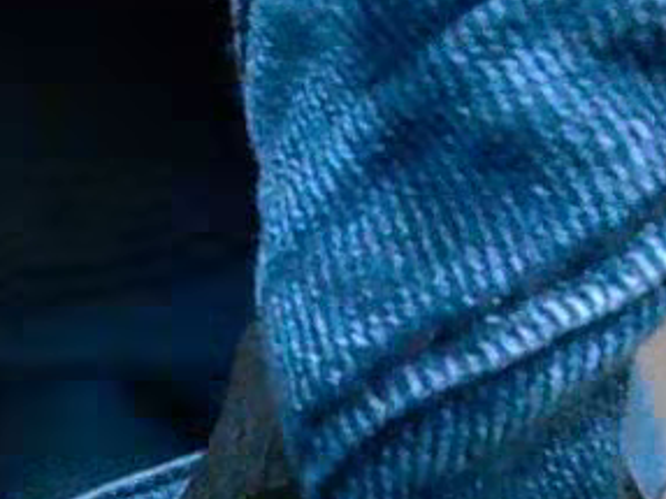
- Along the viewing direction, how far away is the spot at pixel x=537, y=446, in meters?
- It's 0.055 m away.
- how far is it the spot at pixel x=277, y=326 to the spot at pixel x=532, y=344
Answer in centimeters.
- approx 1.7 cm
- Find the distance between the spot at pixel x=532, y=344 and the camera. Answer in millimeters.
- The depth is 54 mm.
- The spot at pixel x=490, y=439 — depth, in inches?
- That's 2.1 in.
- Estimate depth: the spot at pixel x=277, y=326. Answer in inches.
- Looks like 2.5 in.
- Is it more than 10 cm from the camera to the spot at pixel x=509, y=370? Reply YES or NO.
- NO
